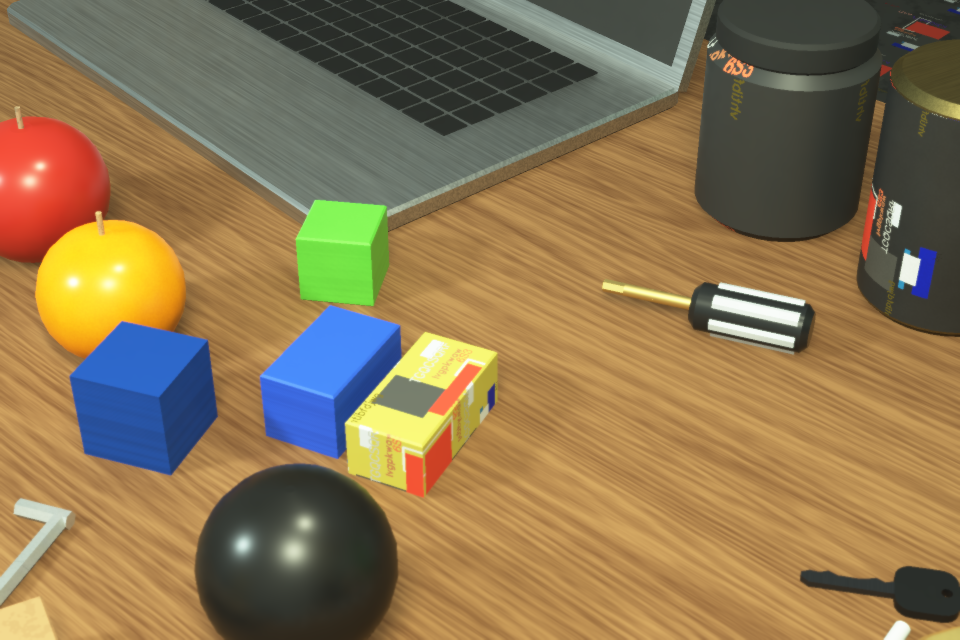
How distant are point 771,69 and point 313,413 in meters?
0.259

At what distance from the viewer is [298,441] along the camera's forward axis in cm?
60.2

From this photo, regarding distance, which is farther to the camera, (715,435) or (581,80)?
(581,80)

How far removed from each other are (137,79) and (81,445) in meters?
0.301

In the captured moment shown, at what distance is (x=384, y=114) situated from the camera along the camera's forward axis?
2.654ft

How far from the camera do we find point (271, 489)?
1.590 ft

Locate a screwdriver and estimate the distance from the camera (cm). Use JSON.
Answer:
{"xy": [736, 313], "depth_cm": 64.8}

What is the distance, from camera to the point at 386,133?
792 millimetres

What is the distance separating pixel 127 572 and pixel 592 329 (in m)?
0.231

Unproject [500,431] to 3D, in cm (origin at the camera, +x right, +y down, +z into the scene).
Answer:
(0.8, 4.5, 61.2)

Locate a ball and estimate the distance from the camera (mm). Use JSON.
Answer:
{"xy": [296, 558], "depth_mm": 471}

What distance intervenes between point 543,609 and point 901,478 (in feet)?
0.513

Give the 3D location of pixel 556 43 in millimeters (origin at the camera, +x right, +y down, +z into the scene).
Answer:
(44, -160, 880)

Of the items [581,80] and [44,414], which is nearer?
[44,414]

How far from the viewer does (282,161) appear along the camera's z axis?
30.22 inches

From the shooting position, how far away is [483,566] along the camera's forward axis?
0.550 meters

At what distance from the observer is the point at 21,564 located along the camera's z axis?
1.778ft

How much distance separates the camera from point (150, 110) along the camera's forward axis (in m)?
0.820

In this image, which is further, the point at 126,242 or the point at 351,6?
the point at 351,6
